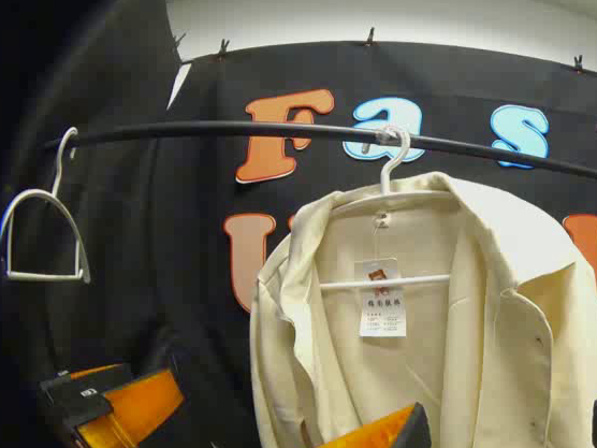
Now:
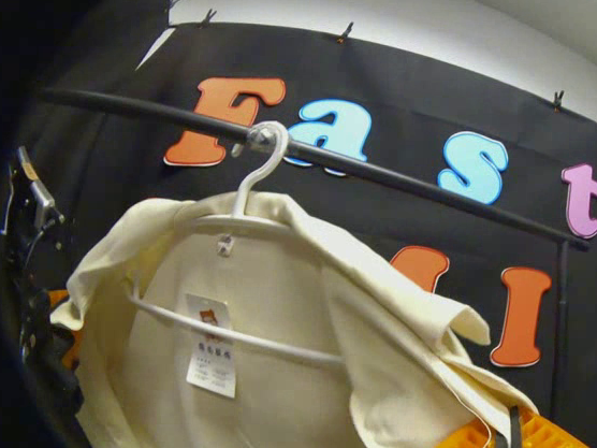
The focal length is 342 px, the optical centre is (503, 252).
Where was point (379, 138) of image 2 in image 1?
[431, 124]
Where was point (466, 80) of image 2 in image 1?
[491, 59]
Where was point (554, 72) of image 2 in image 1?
[569, 39]
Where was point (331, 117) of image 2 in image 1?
[384, 114]
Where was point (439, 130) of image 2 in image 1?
[482, 108]
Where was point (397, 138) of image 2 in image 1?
[447, 121]
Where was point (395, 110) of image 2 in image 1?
[438, 97]
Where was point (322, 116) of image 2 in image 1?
[376, 114]
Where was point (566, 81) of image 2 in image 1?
[581, 44]
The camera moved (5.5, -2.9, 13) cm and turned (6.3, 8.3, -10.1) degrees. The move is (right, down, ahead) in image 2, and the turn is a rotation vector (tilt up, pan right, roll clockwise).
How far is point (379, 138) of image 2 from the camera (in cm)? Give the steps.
In image 1: (431, 124)
Lens distortion: too large to triangulate
Estimated depth ~ 86.4 cm
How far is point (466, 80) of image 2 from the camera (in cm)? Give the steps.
In image 1: (491, 59)
Lens distortion: too large to triangulate
Estimated depth ~ 105.8 cm
